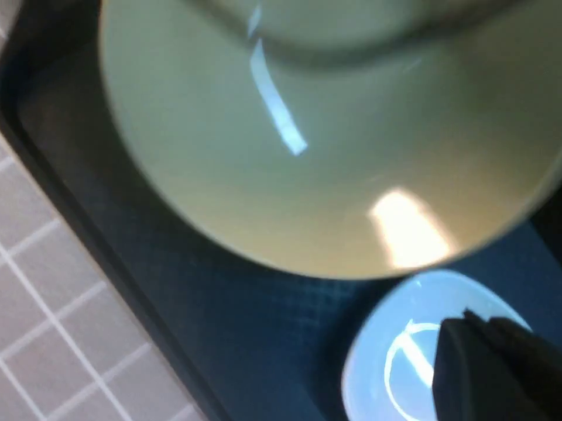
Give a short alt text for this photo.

Close view of dishes over a dark surface

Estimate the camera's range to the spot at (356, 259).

27.7 cm

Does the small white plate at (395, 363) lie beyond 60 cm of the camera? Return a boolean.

false

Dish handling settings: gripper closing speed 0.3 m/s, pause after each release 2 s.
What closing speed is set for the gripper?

The gripper closing speed is set to 0.3 m/s.

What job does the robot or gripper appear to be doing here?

It seems to be handling dishes on or over a dark tray or mat.

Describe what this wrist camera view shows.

A large, glossy, pale olive dish fills much of the upper part of the view, with a blurry dark strip crossing in front of it. Below it, a white round dish sits on a dark surface, partly hidden by a black object at the lower right edge. Grey tiles with pale lines show at the left.

